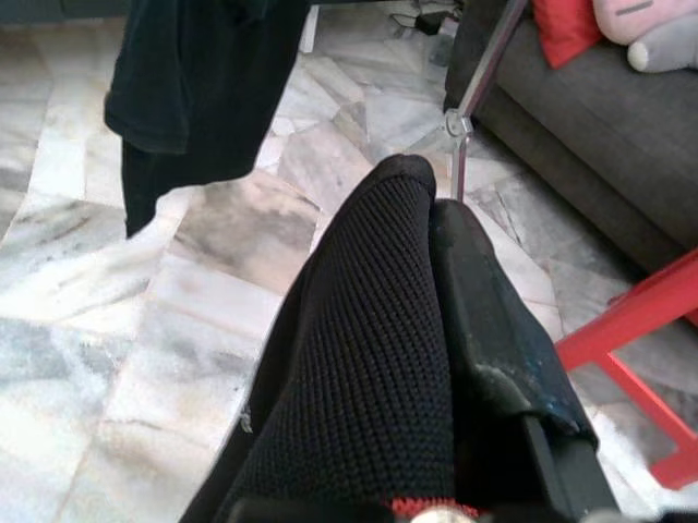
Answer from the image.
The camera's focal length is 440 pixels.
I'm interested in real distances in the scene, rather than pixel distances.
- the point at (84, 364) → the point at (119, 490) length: 236 millimeters.
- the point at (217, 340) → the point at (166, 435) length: 192 millimeters.
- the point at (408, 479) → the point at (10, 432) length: 899 millimeters.
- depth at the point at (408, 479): 62 millimeters.
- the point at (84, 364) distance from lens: 800 millimeters.
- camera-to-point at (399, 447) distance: 64 millimeters.
